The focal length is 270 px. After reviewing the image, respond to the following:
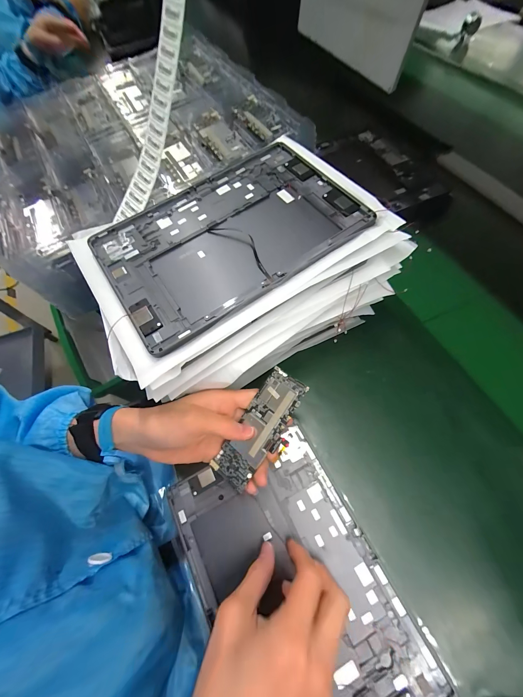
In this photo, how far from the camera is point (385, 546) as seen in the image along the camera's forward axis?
0.288 metres

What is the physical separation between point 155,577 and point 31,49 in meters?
1.119

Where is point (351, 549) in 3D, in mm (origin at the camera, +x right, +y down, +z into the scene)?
(88, 198, 263)

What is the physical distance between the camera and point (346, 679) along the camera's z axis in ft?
0.742

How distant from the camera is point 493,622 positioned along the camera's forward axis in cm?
25.2

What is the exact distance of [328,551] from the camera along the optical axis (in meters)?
0.265

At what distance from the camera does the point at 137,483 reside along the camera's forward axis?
33.5 centimetres

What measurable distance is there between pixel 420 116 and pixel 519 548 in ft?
3.969

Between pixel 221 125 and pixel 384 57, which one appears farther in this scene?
pixel 384 57

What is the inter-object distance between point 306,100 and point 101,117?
537 mm

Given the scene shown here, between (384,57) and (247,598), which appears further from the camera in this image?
(384,57)

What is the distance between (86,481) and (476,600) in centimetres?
40.1

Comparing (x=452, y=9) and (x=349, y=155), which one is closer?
(x=349, y=155)

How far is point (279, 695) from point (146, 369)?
229mm

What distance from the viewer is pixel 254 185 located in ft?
1.006

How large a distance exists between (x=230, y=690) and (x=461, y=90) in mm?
1376

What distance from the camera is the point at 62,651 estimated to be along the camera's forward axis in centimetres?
17.7

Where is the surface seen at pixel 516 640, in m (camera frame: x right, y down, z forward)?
(0.232, 0.265, 0.242)

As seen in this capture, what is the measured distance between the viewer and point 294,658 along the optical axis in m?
0.170

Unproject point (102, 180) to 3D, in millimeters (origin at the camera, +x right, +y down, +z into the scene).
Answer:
(-224, -237, 376)

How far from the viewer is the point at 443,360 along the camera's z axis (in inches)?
13.51

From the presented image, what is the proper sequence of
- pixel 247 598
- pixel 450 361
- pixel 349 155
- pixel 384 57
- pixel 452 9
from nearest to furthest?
pixel 247 598, pixel 450 361, pixel 349 155, pixel 384 57, pixel 452 9

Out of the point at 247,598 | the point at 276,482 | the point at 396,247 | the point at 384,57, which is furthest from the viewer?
the point at 384,57
